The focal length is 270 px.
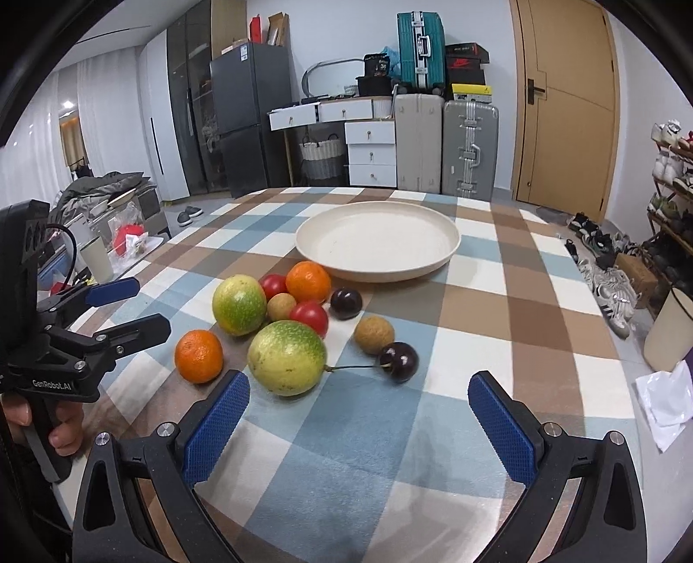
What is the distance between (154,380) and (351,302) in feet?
0.829

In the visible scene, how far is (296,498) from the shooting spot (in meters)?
0.150

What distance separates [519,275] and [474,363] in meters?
0.194

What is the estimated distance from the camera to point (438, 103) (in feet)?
5.222

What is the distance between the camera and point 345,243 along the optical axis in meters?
0.427

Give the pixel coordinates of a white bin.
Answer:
(668,331)

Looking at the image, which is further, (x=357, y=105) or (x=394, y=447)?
(x=357, y=105)

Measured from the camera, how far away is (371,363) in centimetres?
24.7

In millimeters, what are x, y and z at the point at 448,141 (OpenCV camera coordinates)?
(710, -1258, 1766)

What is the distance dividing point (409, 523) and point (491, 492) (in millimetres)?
65

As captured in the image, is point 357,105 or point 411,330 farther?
point 357,105

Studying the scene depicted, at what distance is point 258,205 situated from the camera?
0.653 m

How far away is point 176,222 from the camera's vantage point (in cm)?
254.1

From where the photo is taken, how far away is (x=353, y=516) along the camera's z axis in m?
0.139

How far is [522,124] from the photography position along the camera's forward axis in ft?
5.946

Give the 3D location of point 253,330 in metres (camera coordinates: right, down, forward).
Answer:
(-0.121, 0.035, 0.286)

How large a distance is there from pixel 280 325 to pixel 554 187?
305.0 cm

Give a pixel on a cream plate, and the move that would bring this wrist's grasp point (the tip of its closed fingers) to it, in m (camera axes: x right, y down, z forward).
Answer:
[377,242], offset (0.028, -0.130, 0.296)

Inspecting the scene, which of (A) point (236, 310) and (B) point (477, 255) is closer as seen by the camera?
(A) point (236, 310)
